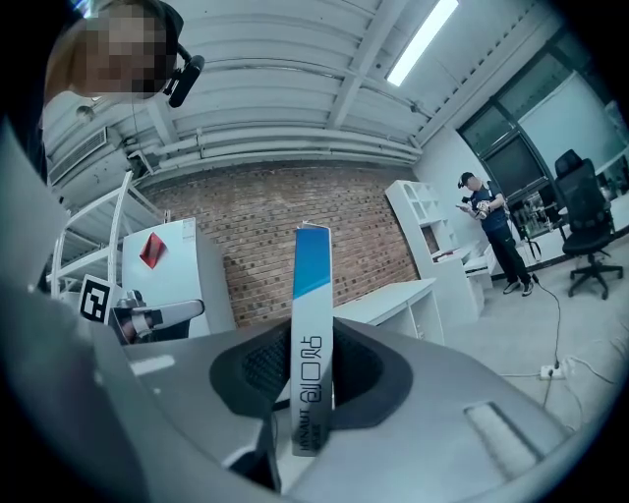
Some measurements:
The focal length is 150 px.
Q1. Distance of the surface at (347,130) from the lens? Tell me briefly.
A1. 1.79 m or so.

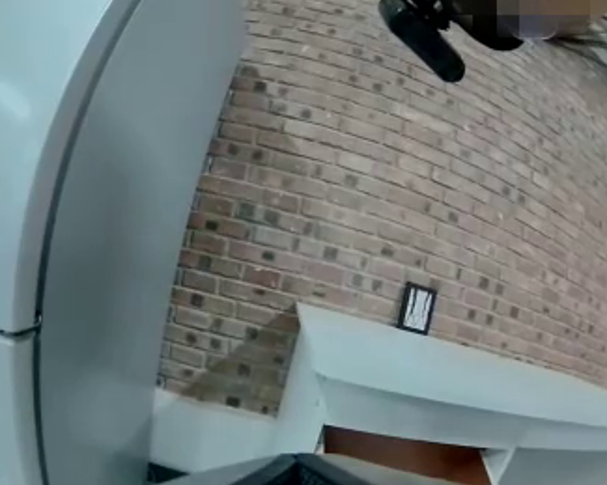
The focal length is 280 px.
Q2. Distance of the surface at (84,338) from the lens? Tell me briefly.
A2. 0.36 m or so.

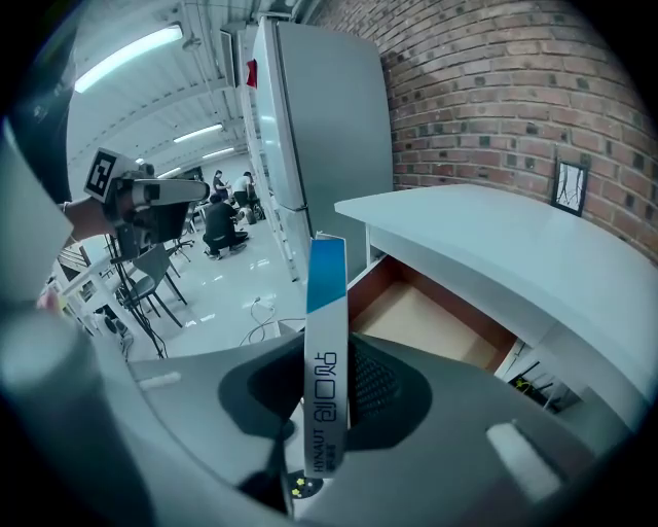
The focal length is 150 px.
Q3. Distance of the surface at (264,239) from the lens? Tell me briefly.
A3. 2.38 m or so.

